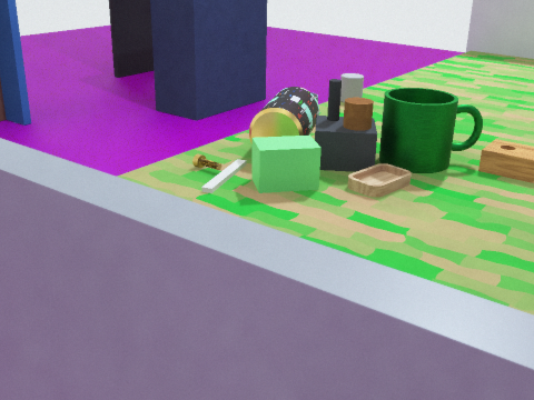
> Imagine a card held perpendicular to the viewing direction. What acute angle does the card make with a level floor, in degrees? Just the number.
67
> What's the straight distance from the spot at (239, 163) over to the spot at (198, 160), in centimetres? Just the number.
5
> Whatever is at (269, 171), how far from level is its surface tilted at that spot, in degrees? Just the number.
90
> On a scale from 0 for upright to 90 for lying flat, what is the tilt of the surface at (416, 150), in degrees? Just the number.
0
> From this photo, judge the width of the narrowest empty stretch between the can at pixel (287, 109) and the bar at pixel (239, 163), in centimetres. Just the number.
2
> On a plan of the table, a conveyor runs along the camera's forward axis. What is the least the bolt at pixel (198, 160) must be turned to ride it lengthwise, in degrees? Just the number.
53
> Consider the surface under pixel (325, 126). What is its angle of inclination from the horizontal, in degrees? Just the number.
2
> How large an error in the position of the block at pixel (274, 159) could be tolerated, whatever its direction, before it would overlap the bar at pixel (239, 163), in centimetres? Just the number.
2
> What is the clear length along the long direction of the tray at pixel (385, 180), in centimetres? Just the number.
6
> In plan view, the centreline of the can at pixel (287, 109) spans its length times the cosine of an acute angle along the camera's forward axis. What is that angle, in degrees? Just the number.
14
